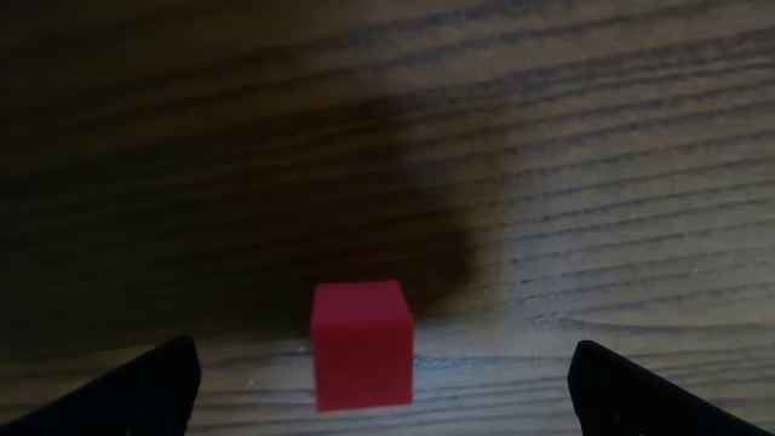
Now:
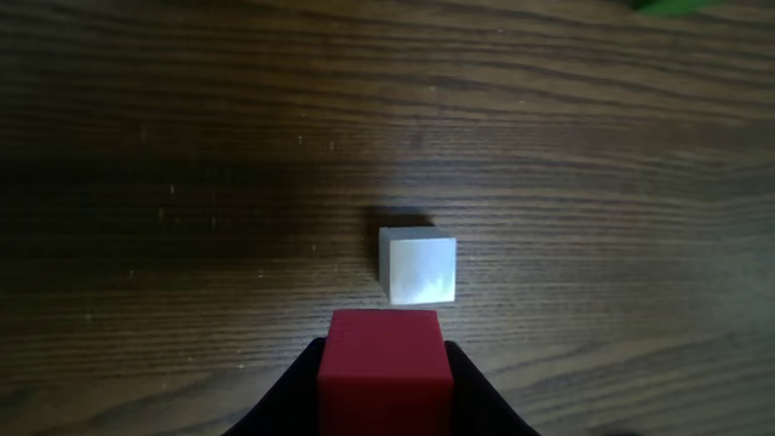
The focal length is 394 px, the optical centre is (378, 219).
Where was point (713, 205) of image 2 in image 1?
out of view
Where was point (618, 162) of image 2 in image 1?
out of view
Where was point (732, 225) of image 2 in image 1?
out of view
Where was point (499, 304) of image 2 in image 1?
out of view
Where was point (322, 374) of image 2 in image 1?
on the gripper
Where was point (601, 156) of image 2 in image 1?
out of view
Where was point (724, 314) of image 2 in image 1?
out of view
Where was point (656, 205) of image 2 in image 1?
out of view
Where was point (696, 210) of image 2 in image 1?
out of view
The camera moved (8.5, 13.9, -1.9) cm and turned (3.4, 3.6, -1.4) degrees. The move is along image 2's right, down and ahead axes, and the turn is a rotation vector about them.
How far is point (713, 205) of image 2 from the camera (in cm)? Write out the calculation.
Match in image 1: out of view, so can't triangulate
Estimated depth: about 20.0 cm
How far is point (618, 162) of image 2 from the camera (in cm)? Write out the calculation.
Match in image 1: out of view, so can't triangulate
Estimated depth: about 18.7 cm
